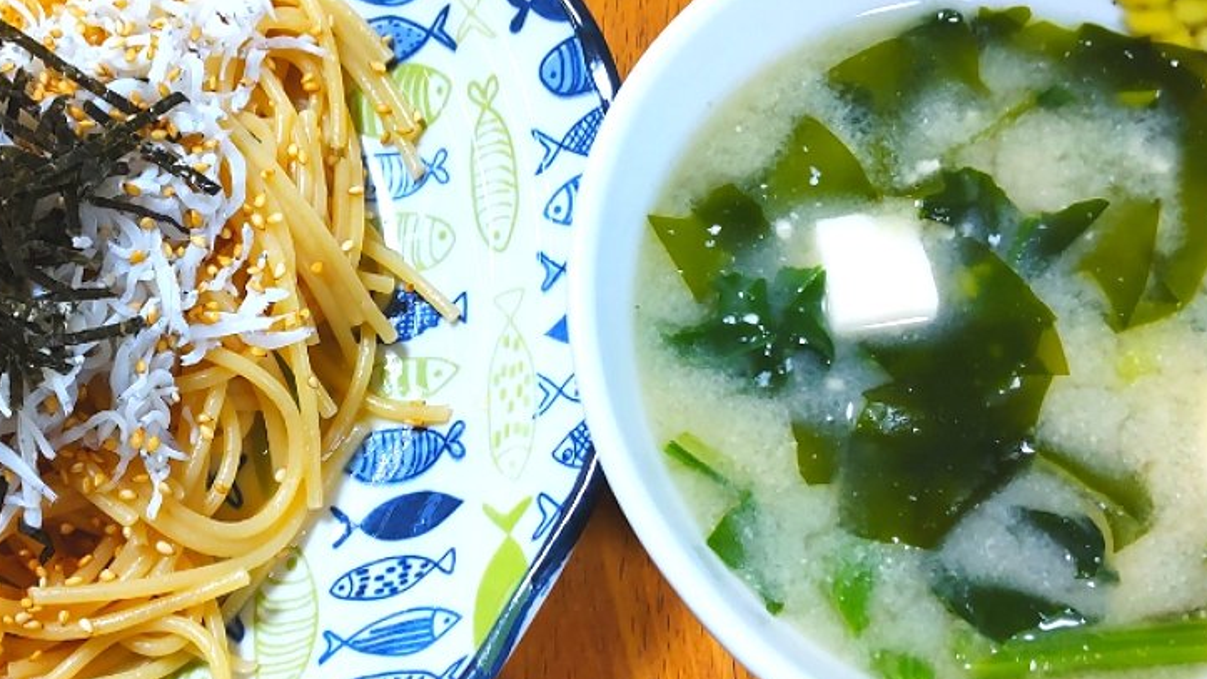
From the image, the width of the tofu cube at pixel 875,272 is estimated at 1.4 cm.
